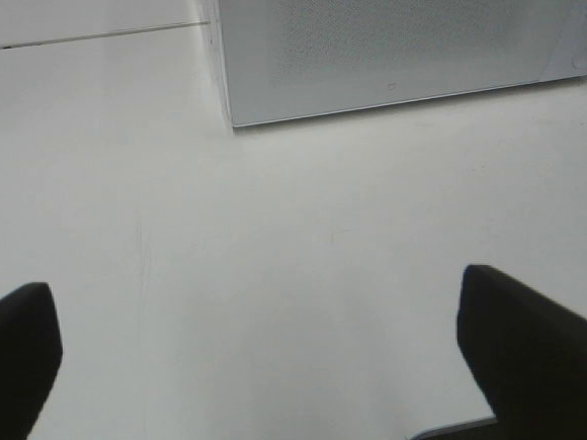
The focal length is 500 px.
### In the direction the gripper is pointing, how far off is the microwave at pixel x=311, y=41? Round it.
About 38 centimeters

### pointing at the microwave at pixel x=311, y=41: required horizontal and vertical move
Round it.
Right: 5 centimeters / up: 3 centimeters

